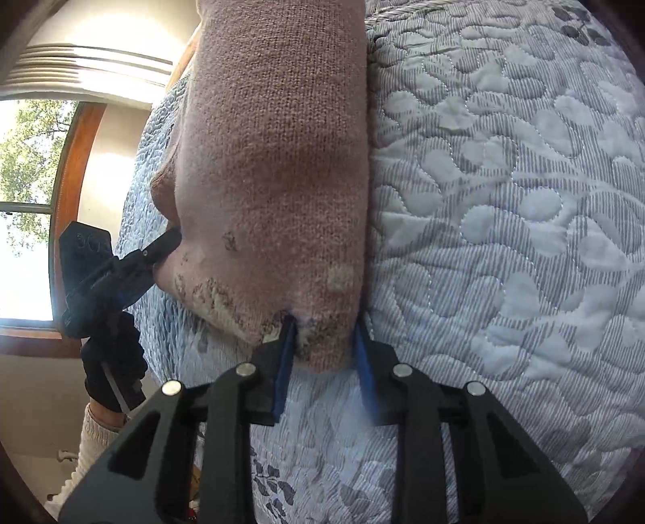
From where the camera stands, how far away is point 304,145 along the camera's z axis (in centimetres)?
9.4

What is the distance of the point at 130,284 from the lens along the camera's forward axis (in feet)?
0.61

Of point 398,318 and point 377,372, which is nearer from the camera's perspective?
point 377,372

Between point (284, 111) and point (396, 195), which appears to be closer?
point (284, 111)

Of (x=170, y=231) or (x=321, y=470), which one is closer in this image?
(x=321, y=470)

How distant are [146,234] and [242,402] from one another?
45.8 centimetres

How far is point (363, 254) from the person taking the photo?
114mm

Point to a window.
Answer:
(28, 202)

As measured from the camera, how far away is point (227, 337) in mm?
181

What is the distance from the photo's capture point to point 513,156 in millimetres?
80

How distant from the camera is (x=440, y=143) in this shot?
0.10 m

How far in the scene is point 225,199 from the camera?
4.33 inches

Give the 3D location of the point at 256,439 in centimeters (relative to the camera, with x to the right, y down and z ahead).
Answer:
(-5.7, 15.0, 16.8)

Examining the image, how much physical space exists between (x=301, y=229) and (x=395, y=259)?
0.05 metres

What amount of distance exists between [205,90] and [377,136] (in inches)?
3.96

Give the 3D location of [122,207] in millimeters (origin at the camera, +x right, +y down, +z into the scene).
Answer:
(-1089, -309, 982)

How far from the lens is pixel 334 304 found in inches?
4.19

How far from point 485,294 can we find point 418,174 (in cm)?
6.6
